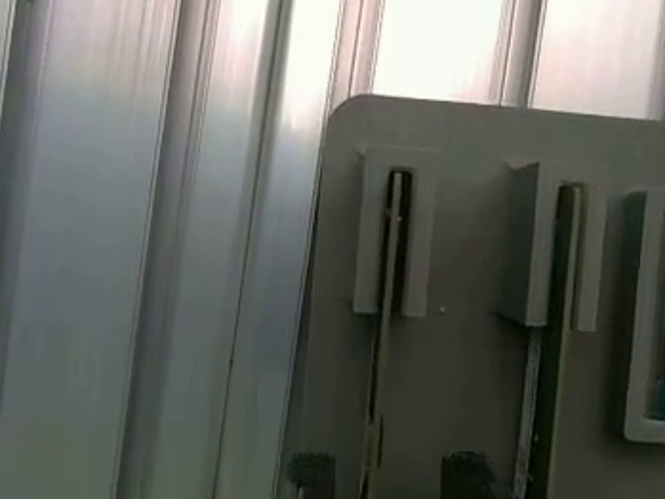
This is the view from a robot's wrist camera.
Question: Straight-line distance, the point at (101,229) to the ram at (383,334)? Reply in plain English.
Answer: About 7.6 cm, straight-line.

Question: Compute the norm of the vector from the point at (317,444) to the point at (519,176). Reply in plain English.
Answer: Around 7.9 cm.

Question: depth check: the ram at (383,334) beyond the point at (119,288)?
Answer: No

